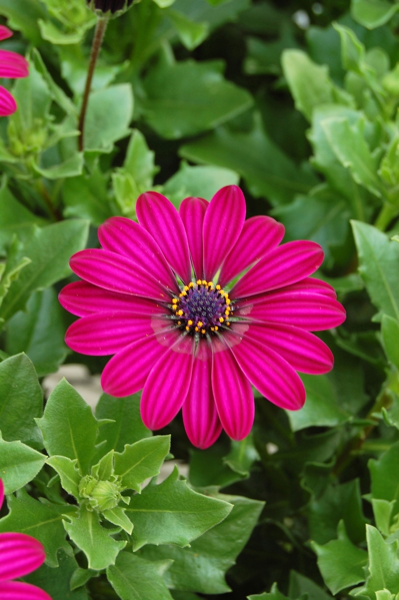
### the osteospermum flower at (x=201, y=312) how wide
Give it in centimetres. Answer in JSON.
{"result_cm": 6}

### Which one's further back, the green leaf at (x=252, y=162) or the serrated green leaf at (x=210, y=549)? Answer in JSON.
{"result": "green leaf"}

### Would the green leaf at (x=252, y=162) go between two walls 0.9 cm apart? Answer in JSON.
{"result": false}

